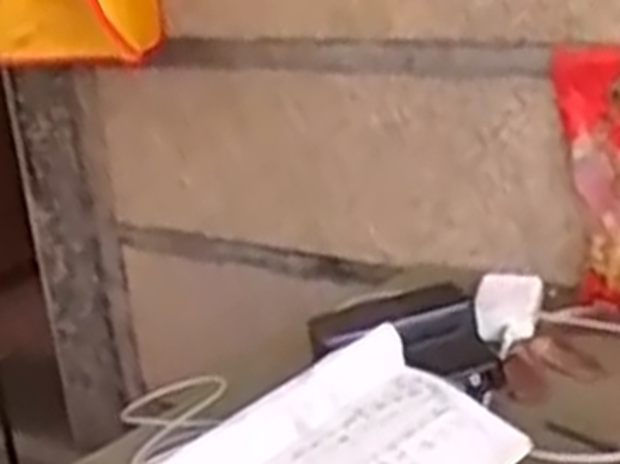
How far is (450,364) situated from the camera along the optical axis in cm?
103.3

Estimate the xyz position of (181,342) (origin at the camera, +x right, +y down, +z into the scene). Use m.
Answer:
(-0.161, 0.138, 1.668)

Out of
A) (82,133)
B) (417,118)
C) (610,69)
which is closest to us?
(610,69)

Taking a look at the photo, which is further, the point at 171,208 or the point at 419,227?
the point at 171,208

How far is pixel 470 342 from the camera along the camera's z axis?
1042 millimetres

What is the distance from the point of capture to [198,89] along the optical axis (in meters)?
1.420

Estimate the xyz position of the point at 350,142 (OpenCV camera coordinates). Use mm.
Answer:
(40, -88, 1290)

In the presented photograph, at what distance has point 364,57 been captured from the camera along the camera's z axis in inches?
50.65

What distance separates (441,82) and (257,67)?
20.8 cm

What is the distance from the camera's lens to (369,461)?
87.4 centimetres

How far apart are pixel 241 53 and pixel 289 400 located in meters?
0.535

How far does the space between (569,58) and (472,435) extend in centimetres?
40.8

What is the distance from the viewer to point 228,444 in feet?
3.000

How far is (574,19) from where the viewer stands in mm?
1149

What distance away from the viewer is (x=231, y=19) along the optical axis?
4.461 ft

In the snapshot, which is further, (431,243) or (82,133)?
(82,133)

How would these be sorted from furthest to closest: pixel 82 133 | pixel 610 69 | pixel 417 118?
pixel 82 133 > pixel 417 118 > pixel 610 69

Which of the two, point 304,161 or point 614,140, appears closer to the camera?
point 614,140

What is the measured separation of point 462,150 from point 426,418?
1.422ft

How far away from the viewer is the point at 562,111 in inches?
45.59

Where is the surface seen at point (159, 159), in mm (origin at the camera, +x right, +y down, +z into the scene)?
(-174, -84, 1534)

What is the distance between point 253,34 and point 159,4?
114mm

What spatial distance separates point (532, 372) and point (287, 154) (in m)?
0.428
